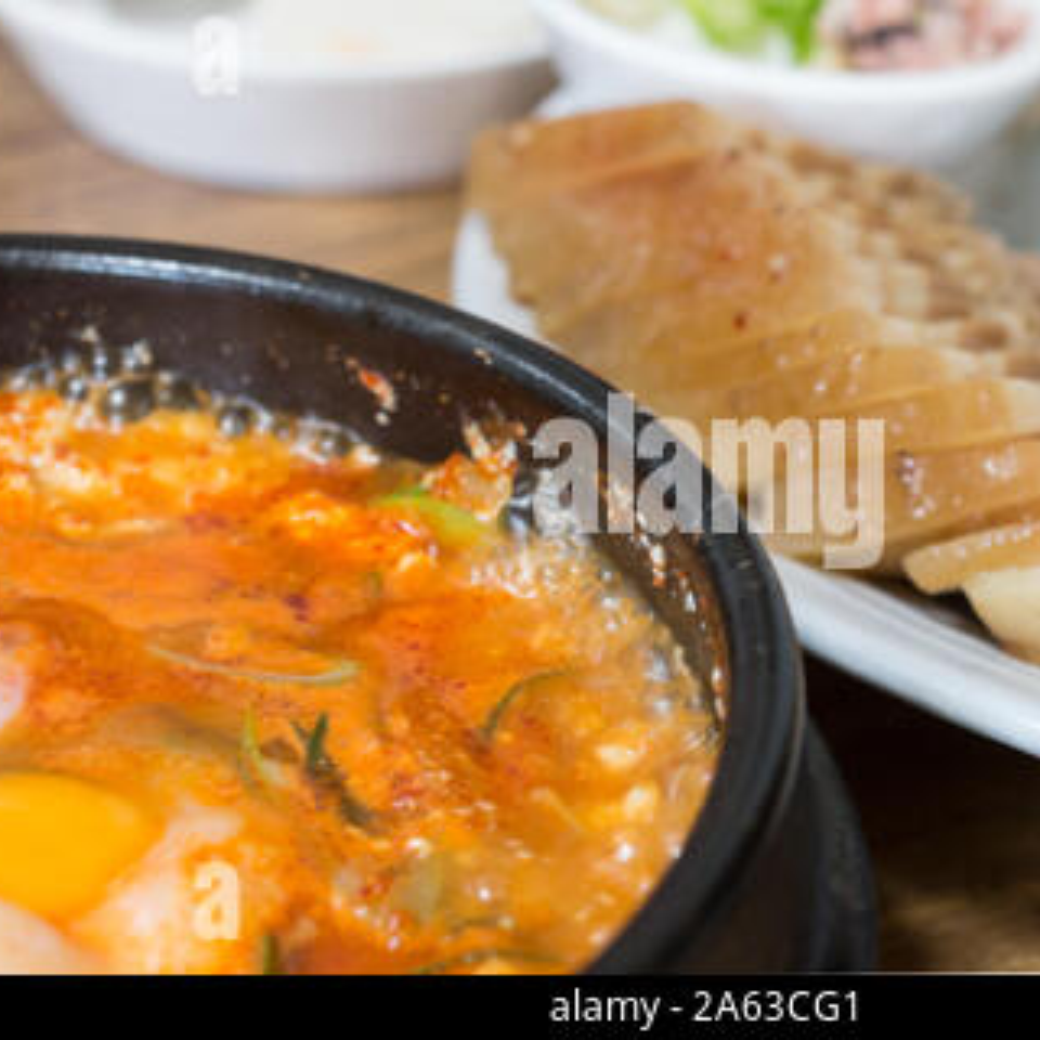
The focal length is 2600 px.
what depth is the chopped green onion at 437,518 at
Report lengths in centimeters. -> It's about 43cm away.
